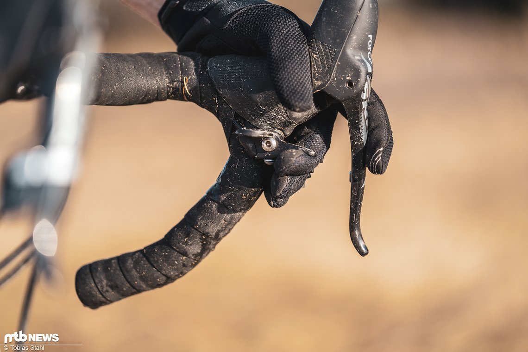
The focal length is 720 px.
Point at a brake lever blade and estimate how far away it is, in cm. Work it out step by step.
Pixel: (357, 161)
Endpoints: (357, 250), (368, 76)
Apparent size = sqrt((368 - 357)^2 + (250 - 76)^2) = 174 px
Real size ≈ 10.8 cm
Distance = focal length * real size / apparent size = 720 * 10.8 / 174 = 44.7 cm
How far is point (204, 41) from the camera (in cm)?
46.6
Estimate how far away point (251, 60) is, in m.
0.438
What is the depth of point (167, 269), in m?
0.462
